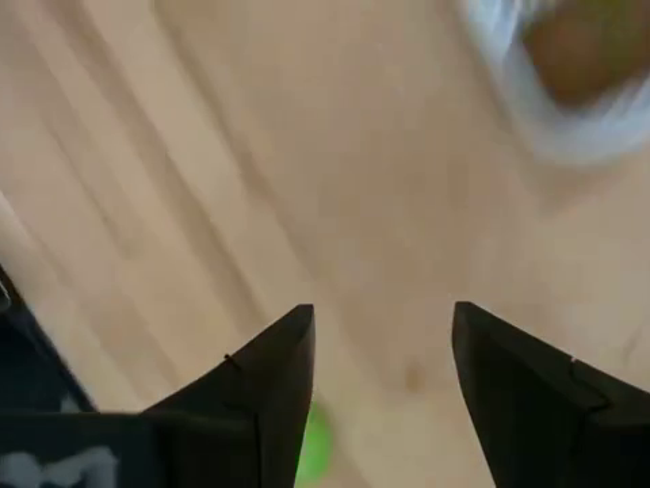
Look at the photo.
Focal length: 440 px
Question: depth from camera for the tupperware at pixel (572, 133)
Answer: about 9.2 in

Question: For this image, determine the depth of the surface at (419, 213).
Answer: about 10.4 in

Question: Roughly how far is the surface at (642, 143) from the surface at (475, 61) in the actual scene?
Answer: about 3.9 in

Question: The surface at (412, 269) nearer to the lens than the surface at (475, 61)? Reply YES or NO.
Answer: NO

